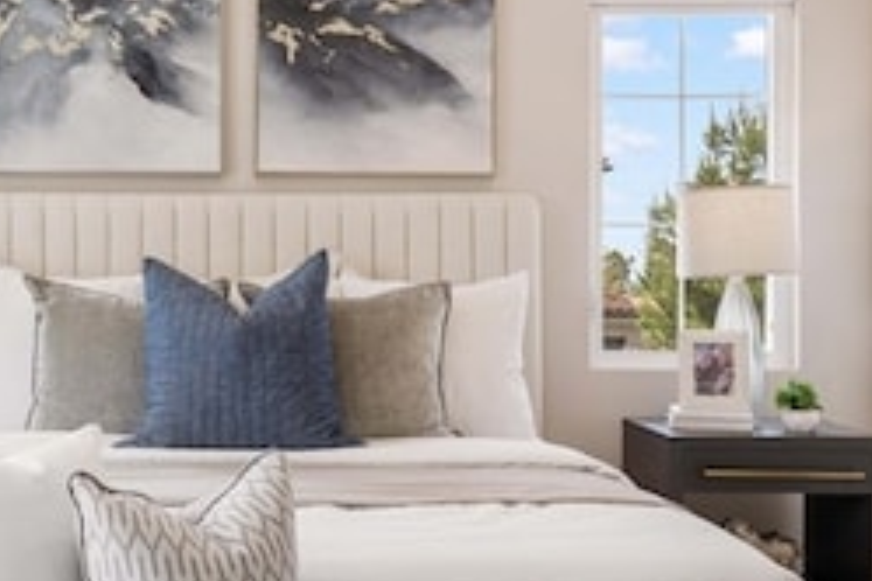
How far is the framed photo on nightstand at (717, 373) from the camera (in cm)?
411.7
